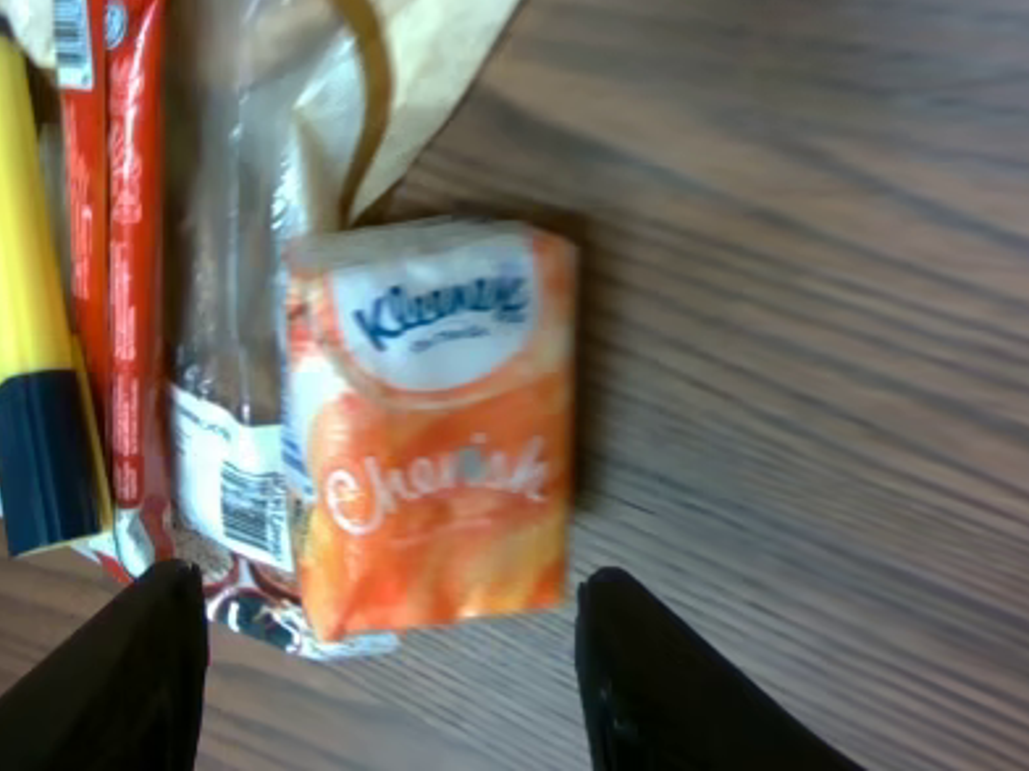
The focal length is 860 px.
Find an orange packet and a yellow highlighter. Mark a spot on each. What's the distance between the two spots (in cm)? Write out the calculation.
Orange packet: pixel (426, 302), depth ≈ 14.4 cm
Yellow highlighter: pixel (53, 486), depth ≈ 16.2 cm
Offset across the image ≈ 7.9 cm
Depth offset = 16.2 − 14.4 = 1.8 cm
Distance = √(offset across the image² + depth offset²) = √(7.9² + 1.8²) = 8.1 cm
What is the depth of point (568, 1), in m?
0.160
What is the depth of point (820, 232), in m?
0.152
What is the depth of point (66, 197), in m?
0.177
